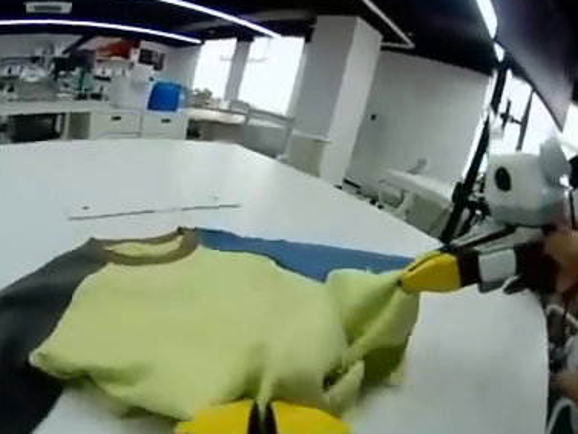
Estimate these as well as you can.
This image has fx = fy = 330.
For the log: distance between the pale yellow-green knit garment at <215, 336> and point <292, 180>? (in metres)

0.70 metres

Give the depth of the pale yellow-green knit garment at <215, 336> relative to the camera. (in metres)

0.24 metres

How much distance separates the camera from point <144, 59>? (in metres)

4.56 metres

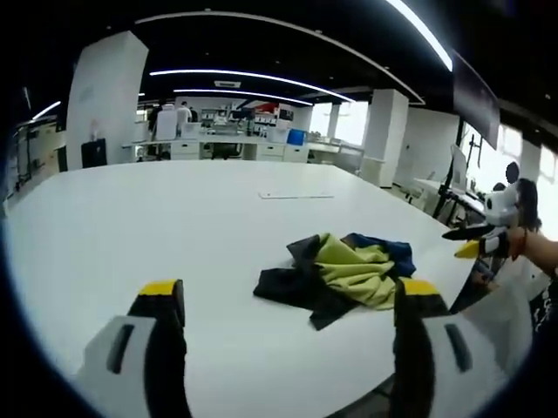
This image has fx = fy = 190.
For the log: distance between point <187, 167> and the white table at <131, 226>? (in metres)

0.60 metres

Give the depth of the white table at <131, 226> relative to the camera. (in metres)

0.33 metres

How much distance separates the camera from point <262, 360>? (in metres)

0.16 metres

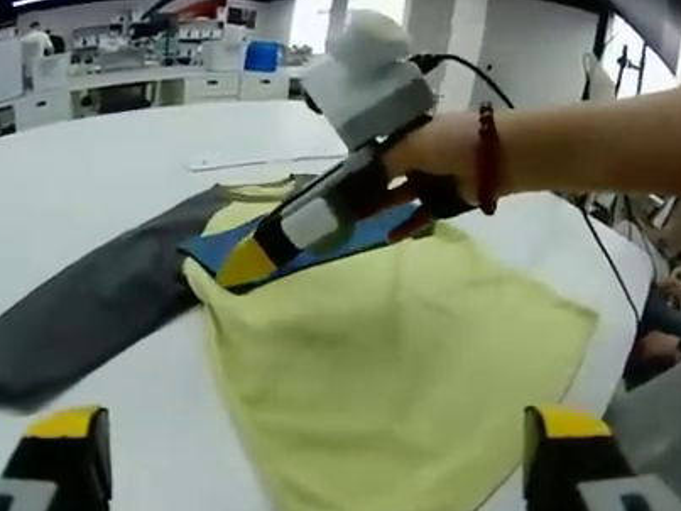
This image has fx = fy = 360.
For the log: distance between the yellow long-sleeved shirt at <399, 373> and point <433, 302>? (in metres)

0.10 metres

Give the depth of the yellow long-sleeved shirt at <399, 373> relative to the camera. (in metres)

0.24 metres

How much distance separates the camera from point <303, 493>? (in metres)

0.16 metres

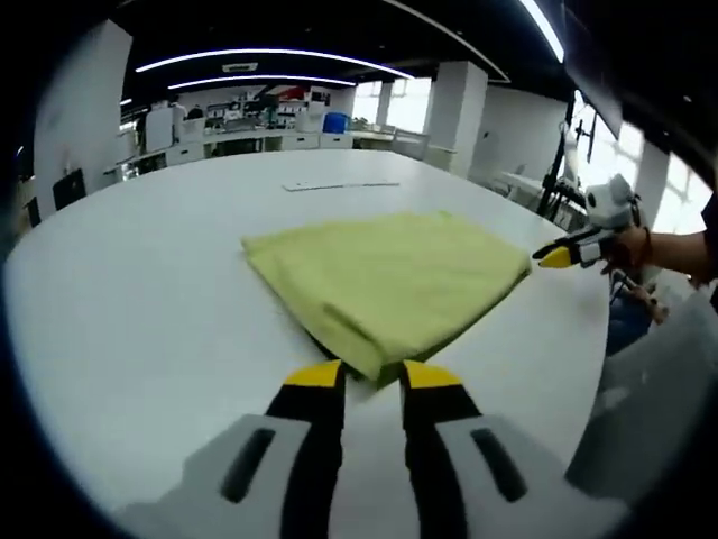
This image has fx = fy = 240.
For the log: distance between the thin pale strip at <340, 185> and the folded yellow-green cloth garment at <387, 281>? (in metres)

0.35 metres

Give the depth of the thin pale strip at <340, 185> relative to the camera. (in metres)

0.52 metres

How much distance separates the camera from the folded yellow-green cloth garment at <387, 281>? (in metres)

0.24 metres

